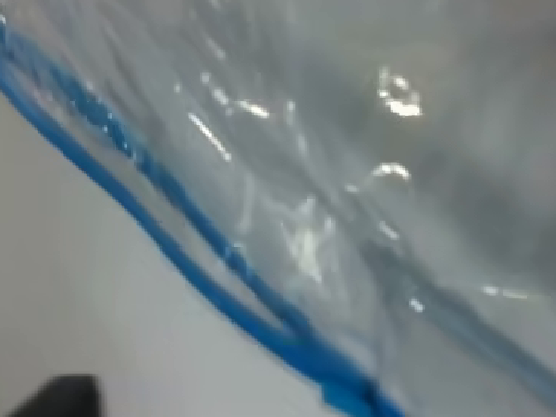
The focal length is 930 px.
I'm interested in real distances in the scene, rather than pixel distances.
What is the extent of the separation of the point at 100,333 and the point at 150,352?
1.14 inches

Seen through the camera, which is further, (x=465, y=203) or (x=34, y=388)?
(x=34, y=388)

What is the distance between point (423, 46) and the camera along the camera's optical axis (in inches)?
6.58

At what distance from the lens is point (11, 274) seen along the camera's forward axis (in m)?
0.328

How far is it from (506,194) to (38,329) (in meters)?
0.201

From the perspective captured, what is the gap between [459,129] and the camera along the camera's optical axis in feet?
0.532

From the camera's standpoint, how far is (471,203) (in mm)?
161

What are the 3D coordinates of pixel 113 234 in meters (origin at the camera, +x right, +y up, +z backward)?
(-0.046, -0.007, -0.268)

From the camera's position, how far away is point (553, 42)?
5.70 inches

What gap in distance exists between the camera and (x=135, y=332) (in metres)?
0.263

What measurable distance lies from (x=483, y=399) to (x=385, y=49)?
0.220 feet

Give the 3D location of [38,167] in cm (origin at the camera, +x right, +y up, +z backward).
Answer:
(-7.6, 1.3, -30.2)

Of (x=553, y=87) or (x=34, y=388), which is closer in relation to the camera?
(x=553, y=87)

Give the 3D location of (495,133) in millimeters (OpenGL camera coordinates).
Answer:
(37, 13, -156)

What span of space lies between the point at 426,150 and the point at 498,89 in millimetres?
20

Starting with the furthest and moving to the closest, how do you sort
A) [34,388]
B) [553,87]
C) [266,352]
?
[34,388] > [266,352] > [553,87]

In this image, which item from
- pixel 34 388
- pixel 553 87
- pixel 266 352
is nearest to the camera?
pixel 553 87

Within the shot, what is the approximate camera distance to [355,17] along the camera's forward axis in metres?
0.181

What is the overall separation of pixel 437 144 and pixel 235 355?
0.274ft

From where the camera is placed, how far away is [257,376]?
21.8 centimetres

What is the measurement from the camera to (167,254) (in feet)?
0.799

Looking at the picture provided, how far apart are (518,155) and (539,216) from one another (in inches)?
0.43
